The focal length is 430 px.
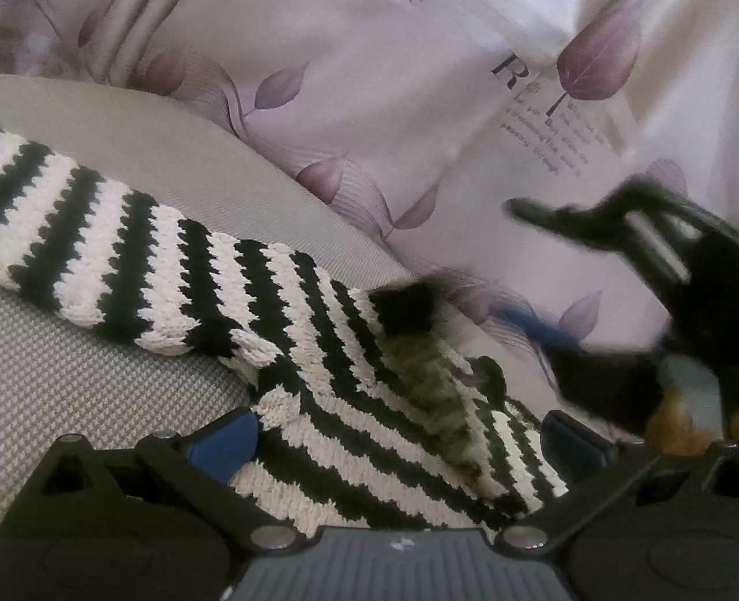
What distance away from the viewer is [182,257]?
0.736 ft

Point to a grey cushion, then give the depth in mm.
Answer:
[60,387], 119 mm

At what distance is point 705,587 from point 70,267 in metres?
0.219

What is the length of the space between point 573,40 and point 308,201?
1.225 feet

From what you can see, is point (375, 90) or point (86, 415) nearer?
point (86, 415)

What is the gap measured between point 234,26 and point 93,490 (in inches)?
22.69

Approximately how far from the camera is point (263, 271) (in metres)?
0.271

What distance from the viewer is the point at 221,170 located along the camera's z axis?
0.398 meters

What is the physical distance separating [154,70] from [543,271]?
0.601 metres

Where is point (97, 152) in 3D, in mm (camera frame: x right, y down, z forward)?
(-196, -106, 250)

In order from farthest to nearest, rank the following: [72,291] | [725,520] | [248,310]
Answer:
[248,310], [72,291], [725,520]

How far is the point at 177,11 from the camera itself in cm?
43.1

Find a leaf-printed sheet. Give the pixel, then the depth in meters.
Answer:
(406,98), 0.500 meters

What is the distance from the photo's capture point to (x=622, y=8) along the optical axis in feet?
1.185

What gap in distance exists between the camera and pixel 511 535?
0.058 m

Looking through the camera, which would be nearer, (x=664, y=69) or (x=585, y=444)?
(x=585, y=444)

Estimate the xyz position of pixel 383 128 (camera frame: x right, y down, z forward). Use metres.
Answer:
(0.015, -0.218, 0.516)

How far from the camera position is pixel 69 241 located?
0.165 m

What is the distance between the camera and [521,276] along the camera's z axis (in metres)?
0.537

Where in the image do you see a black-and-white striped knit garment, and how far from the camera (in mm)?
(187,265), 221 mm
